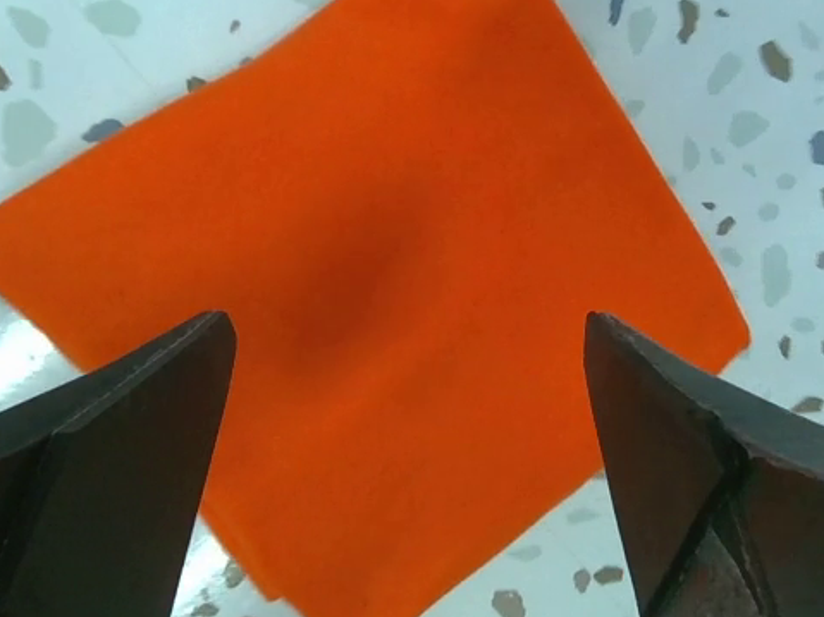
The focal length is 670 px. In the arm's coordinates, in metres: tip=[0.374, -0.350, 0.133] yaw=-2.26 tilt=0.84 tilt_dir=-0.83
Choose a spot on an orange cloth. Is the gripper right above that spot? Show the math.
Orange cloth: pixel (410, 196)
Spot straight below the gripper: (371, 272)
Offset right in the image ≈ 0.015 m
Offset up in the image ≈ 0.029 m
Image right, in the arm's axes = (cos(yaw), sin(yaw)) = (cos(-2.26), sin(-2.26)) = (-0.636, -0.772)
Image up, in the arm's axes = (-sin(yaw), cos(yaw)) = (0.772, -0.636)
Move = offset right · image right + offset up · image up = 0.015 · (-0.636, -0.772) + 0.029 · (0.772, -0.636) = (0.013, -0.030) m
New position = tip + move = (0.374, -0.350) + (0.013, -0.030) = (0.387, -0.380) m
Length of the move = √(0.013² + (-0.030)²) = 0.033 m
Lined up (within 0.02 m)? 0.033 ≥ 0.02, so no
